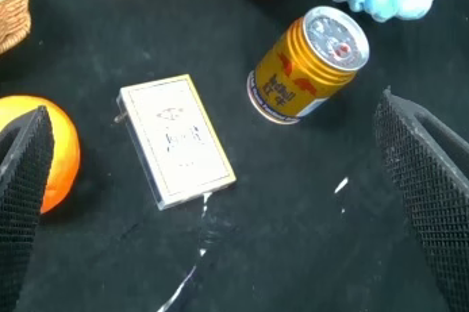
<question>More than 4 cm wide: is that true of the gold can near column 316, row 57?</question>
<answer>Yes.</answer>
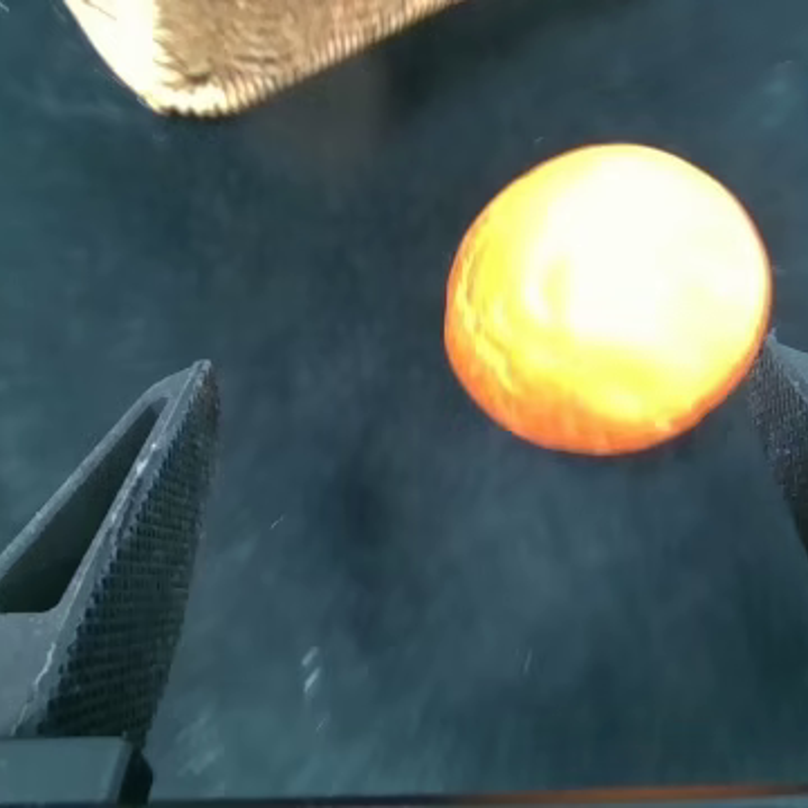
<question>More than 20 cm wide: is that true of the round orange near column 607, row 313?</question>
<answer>No.</answer>
